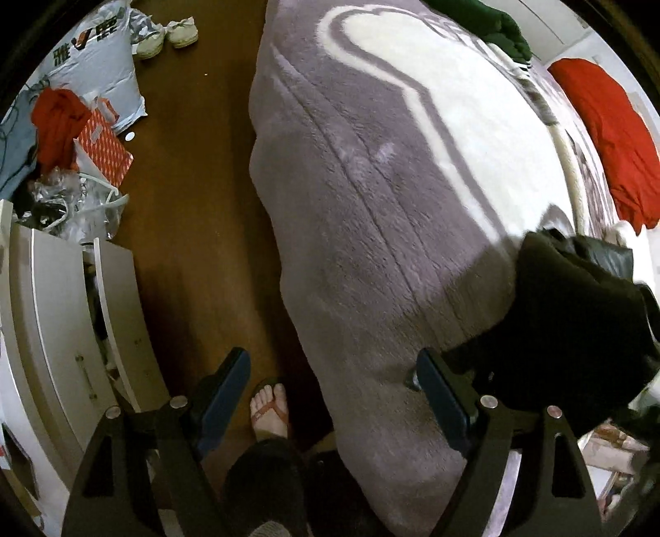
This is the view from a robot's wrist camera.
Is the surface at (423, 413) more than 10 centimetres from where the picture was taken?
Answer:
yes
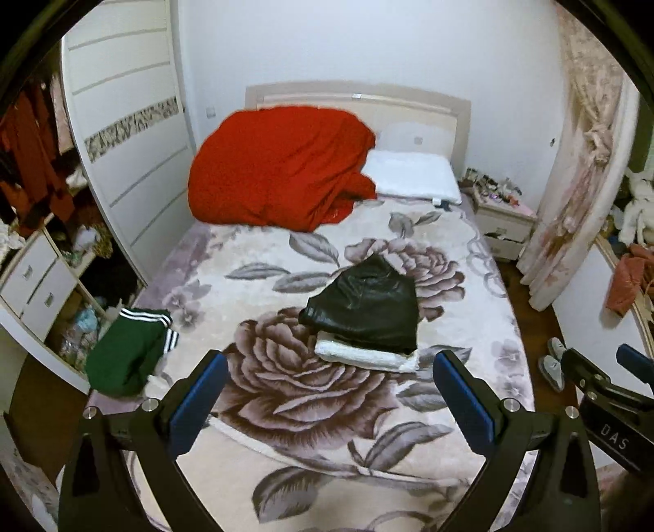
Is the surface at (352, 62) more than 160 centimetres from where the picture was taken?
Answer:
no
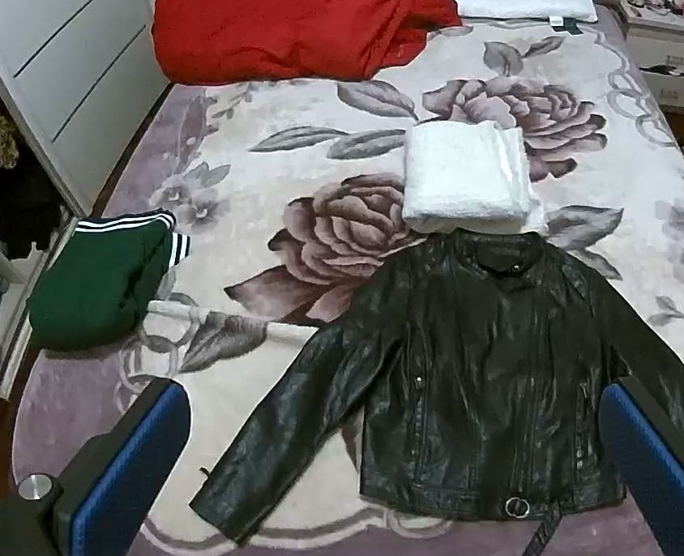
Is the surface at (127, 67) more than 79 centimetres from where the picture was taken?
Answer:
yes
